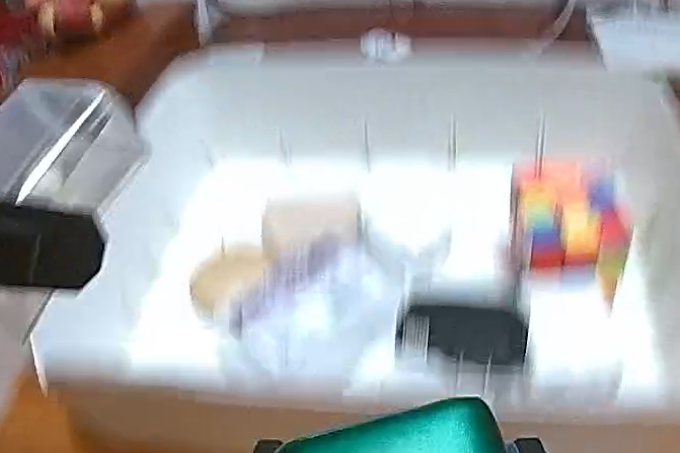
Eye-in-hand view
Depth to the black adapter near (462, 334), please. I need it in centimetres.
The camera is 27.2 centimetres from the black adapter near (462, 334).
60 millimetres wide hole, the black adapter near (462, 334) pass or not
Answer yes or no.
Yes.
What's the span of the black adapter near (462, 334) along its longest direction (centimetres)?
I'd say 5.8 centimetres.
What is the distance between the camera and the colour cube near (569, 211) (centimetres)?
Close to 30.5 centimetres.
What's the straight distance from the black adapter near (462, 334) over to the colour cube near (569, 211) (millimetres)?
About 89 millimetres, straight-line.
